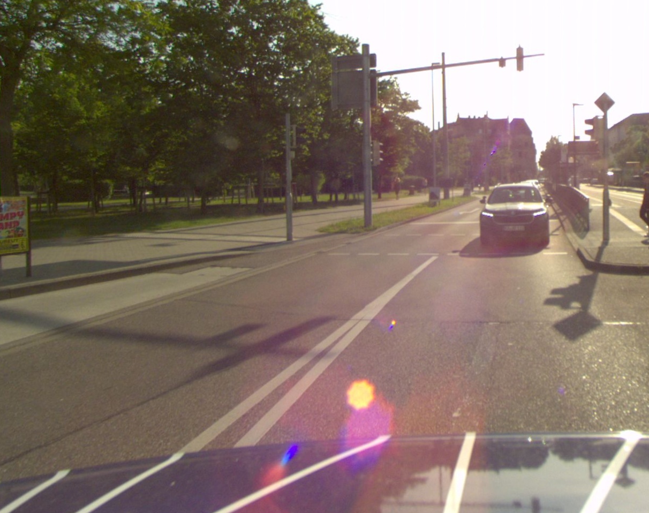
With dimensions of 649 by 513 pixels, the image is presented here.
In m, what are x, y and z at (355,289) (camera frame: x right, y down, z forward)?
(0.58, 0.53, 8.27)

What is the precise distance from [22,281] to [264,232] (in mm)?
8246

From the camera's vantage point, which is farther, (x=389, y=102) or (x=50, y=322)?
(x=389, y=102)

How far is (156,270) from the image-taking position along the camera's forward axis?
10426mm

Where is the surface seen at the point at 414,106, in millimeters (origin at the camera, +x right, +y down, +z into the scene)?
(6530, -10892, 34591)

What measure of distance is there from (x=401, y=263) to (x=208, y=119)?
1658cm

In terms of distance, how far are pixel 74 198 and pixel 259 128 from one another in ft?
119

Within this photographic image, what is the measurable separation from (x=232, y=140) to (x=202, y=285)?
12745 mm

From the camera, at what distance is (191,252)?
1328 cm

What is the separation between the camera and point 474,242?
13362 mm

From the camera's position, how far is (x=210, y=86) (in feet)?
71.7

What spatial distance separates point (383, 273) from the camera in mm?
9433

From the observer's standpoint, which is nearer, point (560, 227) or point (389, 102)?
point (560, 227)

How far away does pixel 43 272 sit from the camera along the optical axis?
35.4 feet

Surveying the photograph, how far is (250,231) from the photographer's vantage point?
17816 millimetres

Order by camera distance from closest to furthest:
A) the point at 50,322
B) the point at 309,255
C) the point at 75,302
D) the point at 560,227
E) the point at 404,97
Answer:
the point at 50,322 → the point at 75,302 → the point at 309,255 → the point at 560,227 → the point at 404,97

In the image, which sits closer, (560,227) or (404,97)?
(560,227)

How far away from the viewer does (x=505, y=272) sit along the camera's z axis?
8501 mm

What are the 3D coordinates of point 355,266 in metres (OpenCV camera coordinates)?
(0.72, 0.22, 10.49)

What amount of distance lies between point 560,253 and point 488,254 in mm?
1681

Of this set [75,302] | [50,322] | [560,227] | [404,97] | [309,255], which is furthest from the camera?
[404,97]

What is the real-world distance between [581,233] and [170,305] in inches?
424

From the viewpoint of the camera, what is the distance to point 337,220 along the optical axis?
20.7 m
